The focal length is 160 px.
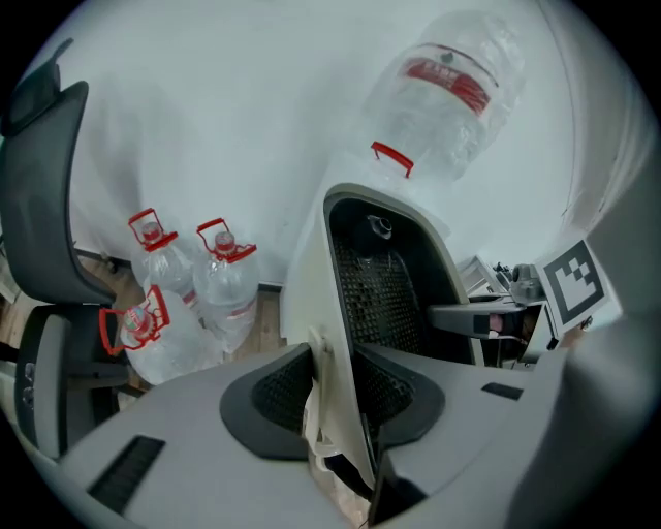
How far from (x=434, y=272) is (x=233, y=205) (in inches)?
23.20

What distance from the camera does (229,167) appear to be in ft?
1.23

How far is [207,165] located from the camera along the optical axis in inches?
13.66

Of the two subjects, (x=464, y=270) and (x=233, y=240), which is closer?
(x=233, y=240)

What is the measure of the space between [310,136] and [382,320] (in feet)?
1.58

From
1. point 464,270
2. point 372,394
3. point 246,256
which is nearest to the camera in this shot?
point 372,394

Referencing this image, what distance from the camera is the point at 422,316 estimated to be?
0.19 m

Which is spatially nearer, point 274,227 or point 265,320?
point 274,227

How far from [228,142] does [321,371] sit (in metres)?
0.55

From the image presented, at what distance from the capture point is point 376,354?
0.260 ft

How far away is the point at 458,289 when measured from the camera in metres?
0.16

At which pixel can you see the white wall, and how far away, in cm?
[271,232], 58.5 cm

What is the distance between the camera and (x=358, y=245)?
0.601 ft

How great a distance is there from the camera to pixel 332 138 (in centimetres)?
37.0

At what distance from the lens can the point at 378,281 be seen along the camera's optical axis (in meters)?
0.19

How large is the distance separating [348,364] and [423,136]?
1.461 feet

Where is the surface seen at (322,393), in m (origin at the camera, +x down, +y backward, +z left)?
(0.092, -0.094, 0.006)

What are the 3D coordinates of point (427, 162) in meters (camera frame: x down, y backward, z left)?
(-0.284, -0.342, -0.263)
